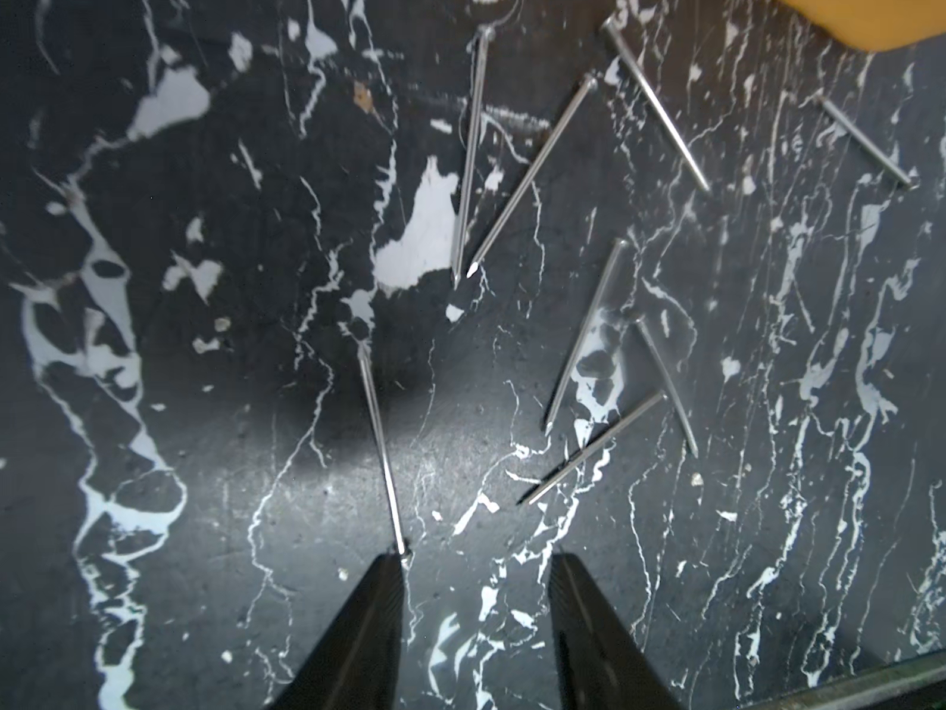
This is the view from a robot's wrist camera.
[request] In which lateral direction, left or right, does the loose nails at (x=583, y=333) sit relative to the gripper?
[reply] I'm going with right.
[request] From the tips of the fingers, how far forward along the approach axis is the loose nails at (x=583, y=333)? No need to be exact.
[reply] 3 inches.
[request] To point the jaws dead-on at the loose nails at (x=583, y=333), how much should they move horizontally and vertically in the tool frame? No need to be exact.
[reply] It's 2 inches to the right and 1 inch up.
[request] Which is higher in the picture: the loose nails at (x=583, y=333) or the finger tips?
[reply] The loose nails at (x=583, y=333) is higher in the picture.
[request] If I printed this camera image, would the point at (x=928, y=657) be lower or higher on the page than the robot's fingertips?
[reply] In the camera image, the point at (x=928, y=657) appears lower than the robot's fingertips.
